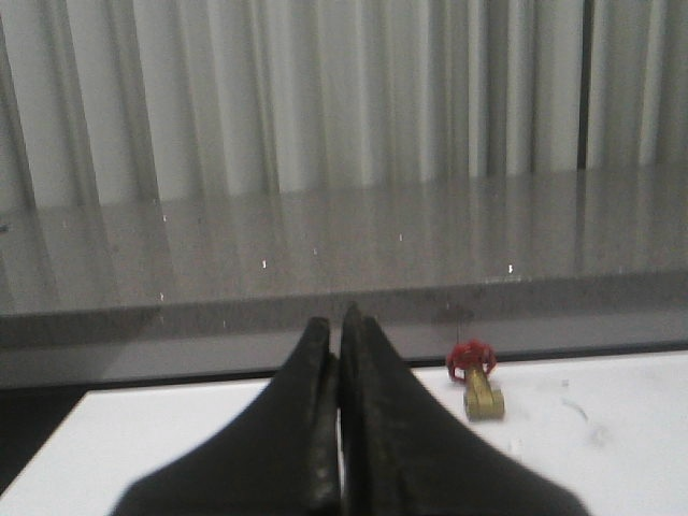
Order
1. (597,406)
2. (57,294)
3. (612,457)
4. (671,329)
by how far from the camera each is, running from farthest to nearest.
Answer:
(57,294), (671,329), (597,406), (612,457)

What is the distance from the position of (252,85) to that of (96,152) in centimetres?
36.9

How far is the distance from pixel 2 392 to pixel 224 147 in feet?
2.20

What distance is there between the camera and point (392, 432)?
0.07m

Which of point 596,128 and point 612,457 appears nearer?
point 612,457

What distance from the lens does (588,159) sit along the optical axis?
1157mm

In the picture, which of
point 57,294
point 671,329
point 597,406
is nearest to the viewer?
point 597,406

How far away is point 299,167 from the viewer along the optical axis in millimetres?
1154

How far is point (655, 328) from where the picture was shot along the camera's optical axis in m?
0.58

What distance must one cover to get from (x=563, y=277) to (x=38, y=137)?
110.1 cm

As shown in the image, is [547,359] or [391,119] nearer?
[547,359]

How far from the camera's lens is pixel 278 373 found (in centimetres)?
9.7

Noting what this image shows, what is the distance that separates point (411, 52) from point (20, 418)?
3.023ft

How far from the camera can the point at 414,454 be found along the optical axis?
0.223 feet

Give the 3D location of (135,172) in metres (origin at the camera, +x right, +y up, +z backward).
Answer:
(-0.475, 0.140, -1.204)

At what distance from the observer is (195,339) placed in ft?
1.95

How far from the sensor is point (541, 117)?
1152 mm

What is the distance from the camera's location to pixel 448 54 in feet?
3.65

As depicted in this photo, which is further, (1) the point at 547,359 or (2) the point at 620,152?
(2) the point at 620,152

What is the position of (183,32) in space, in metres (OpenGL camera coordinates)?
(-0.338, 0.421, -1.109)

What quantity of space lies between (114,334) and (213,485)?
1.947ft

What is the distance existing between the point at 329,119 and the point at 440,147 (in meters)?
0.25

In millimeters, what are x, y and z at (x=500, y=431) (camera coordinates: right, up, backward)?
(138, -175, -471)
